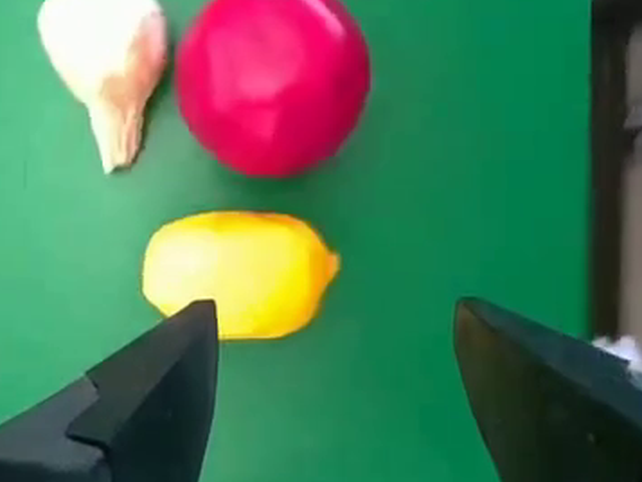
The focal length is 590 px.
- In the photo, does the yellow lemon appear to the left of the hand? Write 1 for yes and 0 for no.
- 1
- Robot, is the red fruit under 5 inches from your finger tips? Write 1 for yes and 0 for no.
- 1
- How far above or below the gripper's pointing line does the white garlic bulb sit in the in-hand camera?
- Up: 1.8 inches.
- Is the white garlic bulb located on the left relative to the gripper in this image? Write 1 for yes and 0 for no.
- 1
- Still short of the yellow lemon after the jaws advance 2.2 inches straight ahead? Write 1 for yes and 0 for no.
- 1
- If the hand keeps moving straight where it points, how far until the fingertips are level with the white garlic bulb?
- 4.4 inches.
